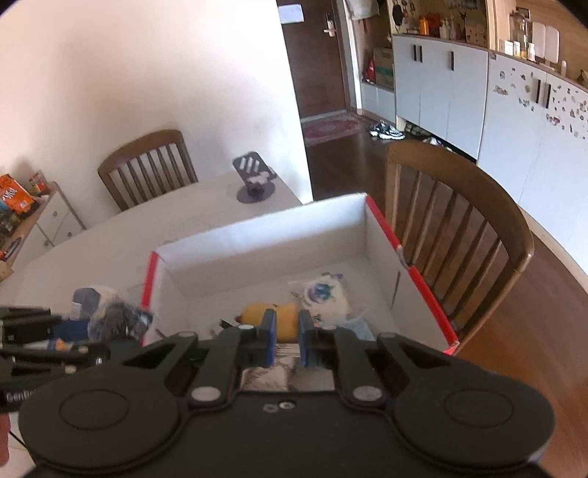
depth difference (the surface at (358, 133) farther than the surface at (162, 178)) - 4.0 feet.
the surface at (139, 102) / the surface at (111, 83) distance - 0.6 feet.
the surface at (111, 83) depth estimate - 2.7 feet.
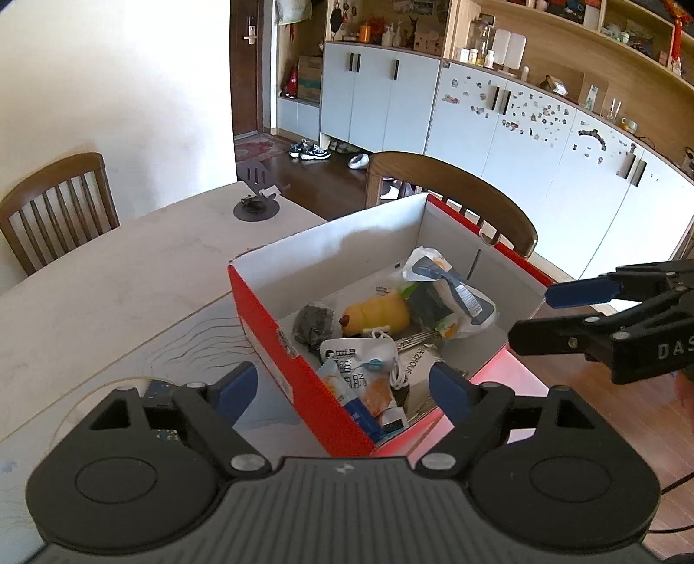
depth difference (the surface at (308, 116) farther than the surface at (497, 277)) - 7.0 feet.
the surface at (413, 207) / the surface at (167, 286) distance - 1.2 feet.
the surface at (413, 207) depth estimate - 1.4 feet.
